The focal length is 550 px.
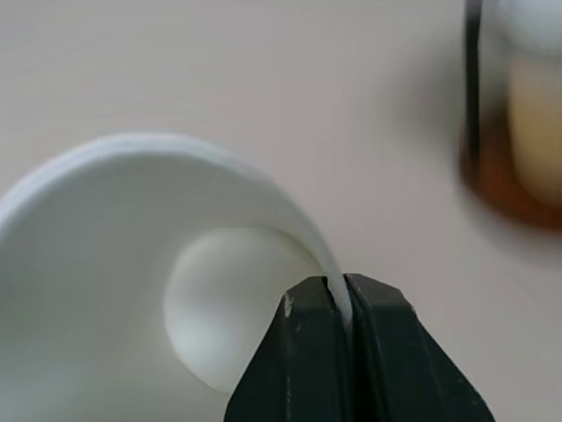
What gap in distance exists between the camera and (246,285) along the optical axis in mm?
138

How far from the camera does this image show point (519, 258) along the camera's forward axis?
0.842 ft

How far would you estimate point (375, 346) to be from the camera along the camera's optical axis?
0.228 ft

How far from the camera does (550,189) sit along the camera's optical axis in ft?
0.821

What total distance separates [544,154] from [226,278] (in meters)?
0.164

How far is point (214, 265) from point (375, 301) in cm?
6.8

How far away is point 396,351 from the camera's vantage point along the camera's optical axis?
68 mm

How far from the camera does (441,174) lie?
0.290 meters

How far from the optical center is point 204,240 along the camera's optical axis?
5.35 inches

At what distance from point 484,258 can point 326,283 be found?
0.645 feet

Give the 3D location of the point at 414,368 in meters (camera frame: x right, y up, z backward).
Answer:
(0.016, -0.019, -0.066)

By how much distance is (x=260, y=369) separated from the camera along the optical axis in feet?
0.220

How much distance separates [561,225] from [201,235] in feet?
0.634

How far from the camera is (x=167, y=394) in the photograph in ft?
0.441

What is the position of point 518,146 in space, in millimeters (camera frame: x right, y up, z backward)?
(107, 29, -250)

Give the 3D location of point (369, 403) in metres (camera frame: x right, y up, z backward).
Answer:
(0.011, -0.023, -0.065)
